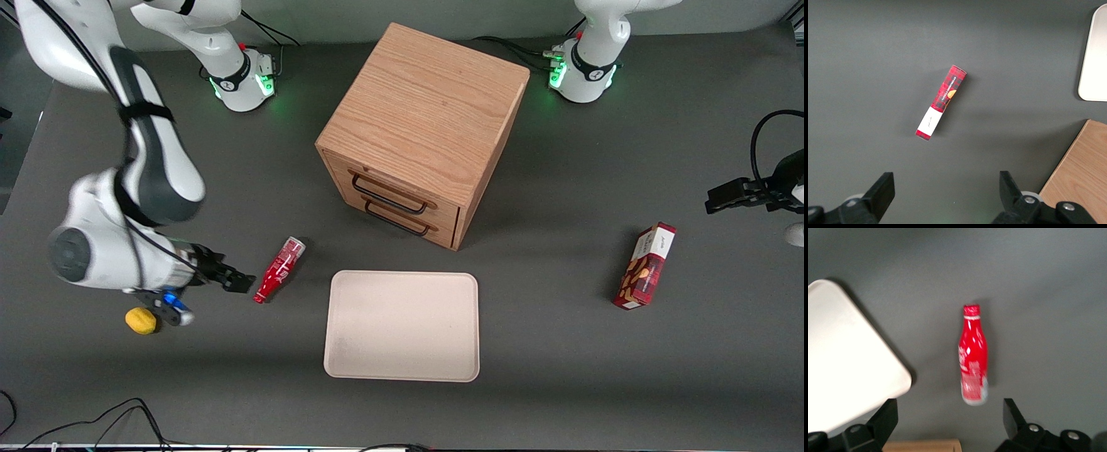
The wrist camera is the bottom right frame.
the bottle at pixel (972,362) real width (cm):
5.0
